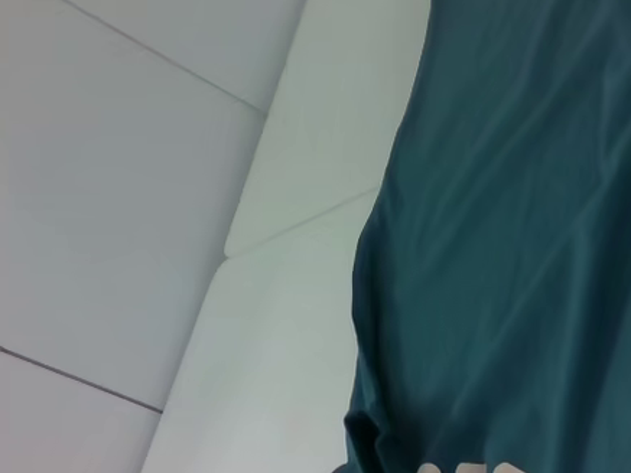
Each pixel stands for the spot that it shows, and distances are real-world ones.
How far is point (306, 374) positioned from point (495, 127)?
9.67 inches

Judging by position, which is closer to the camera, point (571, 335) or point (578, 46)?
point (571, 335)

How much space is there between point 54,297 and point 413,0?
1.610 ft

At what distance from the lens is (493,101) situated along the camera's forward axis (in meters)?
0.61

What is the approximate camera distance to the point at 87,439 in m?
0.94

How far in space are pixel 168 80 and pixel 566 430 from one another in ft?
2.56

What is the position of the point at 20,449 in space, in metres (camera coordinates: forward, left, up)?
(0.905, 0.304, -0.220)

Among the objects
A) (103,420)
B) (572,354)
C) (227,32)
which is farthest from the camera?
(227,32)

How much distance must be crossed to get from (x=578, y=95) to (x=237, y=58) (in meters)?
0.67

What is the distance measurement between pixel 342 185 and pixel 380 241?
0.475 feet

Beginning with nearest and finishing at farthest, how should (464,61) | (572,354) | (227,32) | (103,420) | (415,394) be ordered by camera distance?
(572,354), (415,394), (464,61), (103,420), (227,32)

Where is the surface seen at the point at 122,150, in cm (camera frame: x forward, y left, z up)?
(102.4, 22.8, 10.1)

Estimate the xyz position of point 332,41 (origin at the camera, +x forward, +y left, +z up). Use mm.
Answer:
(1010, -20, 226)

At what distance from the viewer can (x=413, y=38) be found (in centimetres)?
80.4

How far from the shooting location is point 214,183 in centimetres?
107.7

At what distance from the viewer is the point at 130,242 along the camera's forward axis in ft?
3.30

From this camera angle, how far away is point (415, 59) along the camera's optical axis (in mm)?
779

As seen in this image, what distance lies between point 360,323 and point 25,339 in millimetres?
462

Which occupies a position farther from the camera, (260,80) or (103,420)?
(260,80)

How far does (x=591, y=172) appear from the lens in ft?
1.59

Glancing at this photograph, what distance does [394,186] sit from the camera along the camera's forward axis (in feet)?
2.25

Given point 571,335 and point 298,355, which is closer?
point 571,335

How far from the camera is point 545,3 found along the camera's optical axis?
611 millimetres
